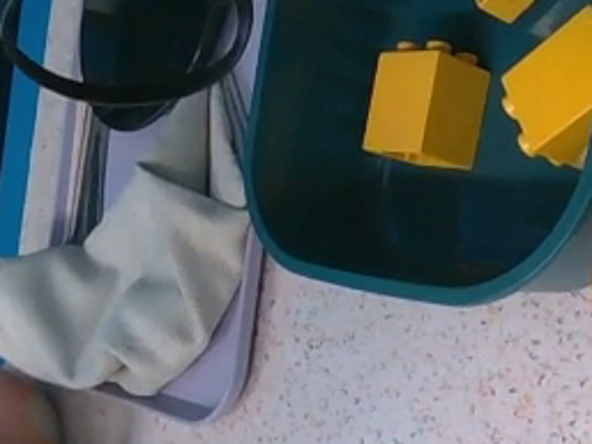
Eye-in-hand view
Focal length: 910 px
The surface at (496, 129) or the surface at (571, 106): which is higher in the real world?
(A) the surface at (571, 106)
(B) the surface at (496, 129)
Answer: (A)
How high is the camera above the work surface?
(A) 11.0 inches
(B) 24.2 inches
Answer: (A)
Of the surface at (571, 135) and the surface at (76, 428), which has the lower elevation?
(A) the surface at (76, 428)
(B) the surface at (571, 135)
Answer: (A)
